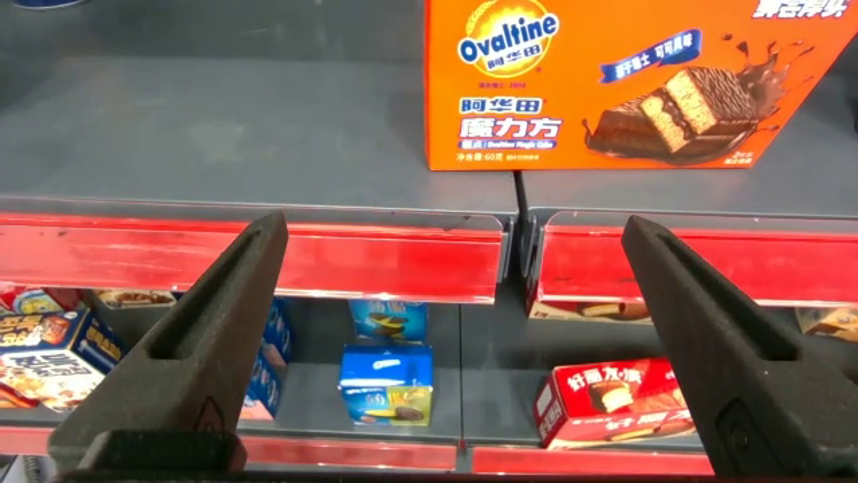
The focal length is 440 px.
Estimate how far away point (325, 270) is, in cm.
22.2
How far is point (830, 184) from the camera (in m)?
0.223
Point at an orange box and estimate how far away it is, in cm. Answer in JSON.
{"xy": [632, 81], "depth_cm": 19.1}
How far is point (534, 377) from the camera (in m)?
0.587
